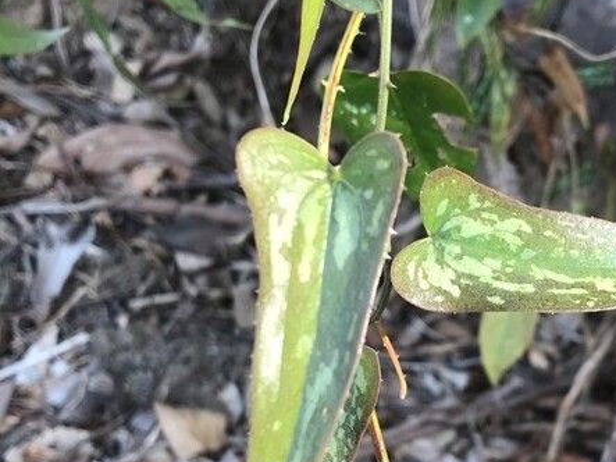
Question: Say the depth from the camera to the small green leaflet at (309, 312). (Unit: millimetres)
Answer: In camera coordinates, the small green leaflet at (309, 312) has a depth of 289 mm.

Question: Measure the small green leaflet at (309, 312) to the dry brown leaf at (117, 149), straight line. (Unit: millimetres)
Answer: The small green leaflet at (309, 312) and the dry brown leaf at (117, 149) sit about 303 mm from each other.

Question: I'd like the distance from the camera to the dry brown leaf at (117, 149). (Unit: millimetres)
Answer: The depth of the dry brown leaf at (117, 149) is 568 mm.

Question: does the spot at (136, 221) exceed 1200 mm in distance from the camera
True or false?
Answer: False.

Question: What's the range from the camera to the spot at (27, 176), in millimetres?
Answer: The estimated depth of the spot at (27, 176) from the camera is 557 mm.

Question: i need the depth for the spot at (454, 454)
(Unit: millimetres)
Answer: The distance from the camera to the spot at (454, 454) is 558 mm.

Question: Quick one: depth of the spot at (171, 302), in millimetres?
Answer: The estimated depth of the spot at (171, 302) from the camera is 552 mm.

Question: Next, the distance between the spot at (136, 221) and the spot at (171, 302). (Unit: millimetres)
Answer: The distance of the spot at (136, 221) from the spot at (171, 302) is about 36 mm.

